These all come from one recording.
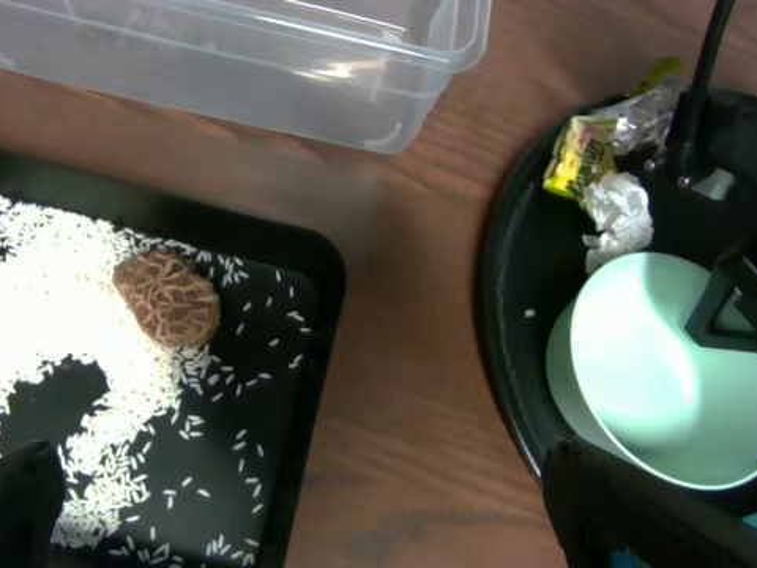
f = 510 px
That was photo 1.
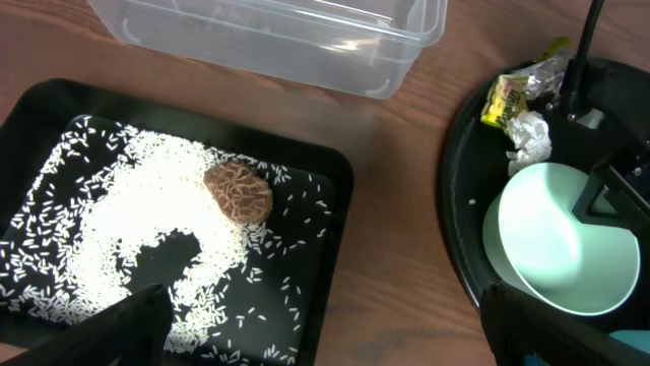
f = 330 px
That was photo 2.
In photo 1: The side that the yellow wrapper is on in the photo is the right.
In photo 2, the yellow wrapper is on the right.
